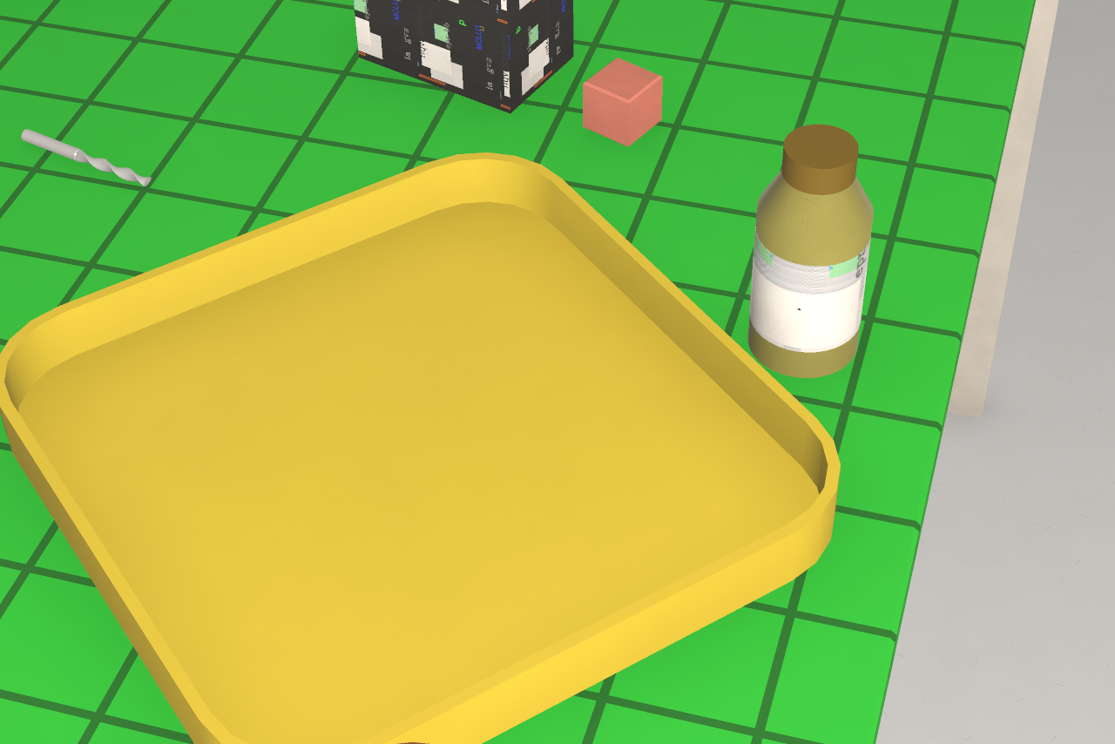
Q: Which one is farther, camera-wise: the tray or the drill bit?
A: The drill bit.
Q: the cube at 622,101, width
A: 1.7 inches.
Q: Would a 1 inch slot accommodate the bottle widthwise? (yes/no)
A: No.
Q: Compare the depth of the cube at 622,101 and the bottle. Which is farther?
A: The cube.
